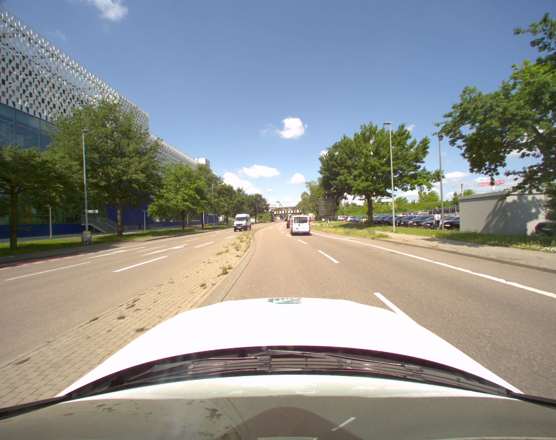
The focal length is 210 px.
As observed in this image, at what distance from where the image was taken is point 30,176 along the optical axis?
51.1 ft

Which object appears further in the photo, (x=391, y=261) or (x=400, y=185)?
(x=400, y=185)

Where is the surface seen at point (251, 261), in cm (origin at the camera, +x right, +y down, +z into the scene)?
(-112, 156, 774)

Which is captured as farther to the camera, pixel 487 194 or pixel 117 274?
pixel 487 194

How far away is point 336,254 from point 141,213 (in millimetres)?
54507

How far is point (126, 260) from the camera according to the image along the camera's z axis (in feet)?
31.8

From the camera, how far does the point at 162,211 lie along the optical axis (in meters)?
39.5

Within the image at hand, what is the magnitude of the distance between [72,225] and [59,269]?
35864mm

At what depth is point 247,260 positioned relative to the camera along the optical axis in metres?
7.59

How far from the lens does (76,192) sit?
771 inches

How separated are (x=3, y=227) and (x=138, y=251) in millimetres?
28620

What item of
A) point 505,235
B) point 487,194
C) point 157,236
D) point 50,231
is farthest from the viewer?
point 50,231

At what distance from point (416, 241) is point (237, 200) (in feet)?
199

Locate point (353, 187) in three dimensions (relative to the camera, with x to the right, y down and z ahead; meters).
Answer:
(8.05, -3.47, 23.38)

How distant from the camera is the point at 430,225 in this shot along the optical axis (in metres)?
20.4

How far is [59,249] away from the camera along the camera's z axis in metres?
16.5

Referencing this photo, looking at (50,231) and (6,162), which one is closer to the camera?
(6,162)

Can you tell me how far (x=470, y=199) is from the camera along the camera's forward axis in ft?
49.9

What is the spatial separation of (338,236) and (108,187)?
2626cm

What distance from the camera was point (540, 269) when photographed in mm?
5910

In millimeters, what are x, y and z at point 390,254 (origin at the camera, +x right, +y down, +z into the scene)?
(4625, 1494, 8888)

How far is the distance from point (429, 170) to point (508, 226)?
16557mm

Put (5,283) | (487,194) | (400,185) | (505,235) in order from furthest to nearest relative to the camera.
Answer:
1. (400,185)
2. (487,194)
3. (505,235)
4. (5,283)
